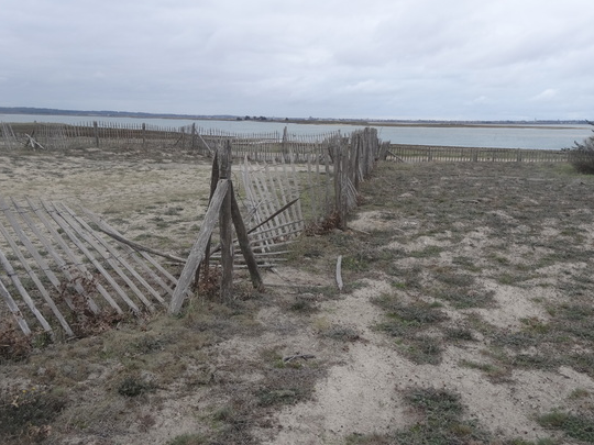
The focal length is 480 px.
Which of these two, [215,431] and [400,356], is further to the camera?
[400,356]

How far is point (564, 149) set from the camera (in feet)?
66.5

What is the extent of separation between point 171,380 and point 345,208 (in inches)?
209

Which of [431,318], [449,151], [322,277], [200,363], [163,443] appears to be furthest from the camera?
[449,151]

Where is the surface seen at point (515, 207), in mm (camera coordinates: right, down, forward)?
(4421, -313, 9653)

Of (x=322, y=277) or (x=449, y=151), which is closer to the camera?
(x=322, y=277)

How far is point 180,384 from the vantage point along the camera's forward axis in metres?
3.22

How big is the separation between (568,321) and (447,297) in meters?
1.11

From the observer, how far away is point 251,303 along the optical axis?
464 cm

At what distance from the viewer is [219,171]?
444 centimetres

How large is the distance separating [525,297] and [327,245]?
265cm

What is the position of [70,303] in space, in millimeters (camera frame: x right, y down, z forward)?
(-1904, 685, 4055)

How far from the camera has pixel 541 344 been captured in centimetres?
403

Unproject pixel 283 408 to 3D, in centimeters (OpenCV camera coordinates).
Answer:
(-9, 116, 299)

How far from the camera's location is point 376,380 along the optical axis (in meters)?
3.40

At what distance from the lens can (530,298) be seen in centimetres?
505

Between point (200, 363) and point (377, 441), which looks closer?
point (377, 441)

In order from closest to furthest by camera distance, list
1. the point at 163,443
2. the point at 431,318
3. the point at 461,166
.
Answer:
the point at 163,443 < the point at 431,318 < the point at 461,166

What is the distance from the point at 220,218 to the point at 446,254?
137 inches

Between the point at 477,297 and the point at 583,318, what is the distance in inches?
37.9

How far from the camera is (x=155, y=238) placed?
23.0 feet

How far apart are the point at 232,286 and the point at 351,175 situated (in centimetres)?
562

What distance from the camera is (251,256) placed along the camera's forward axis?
479 cm
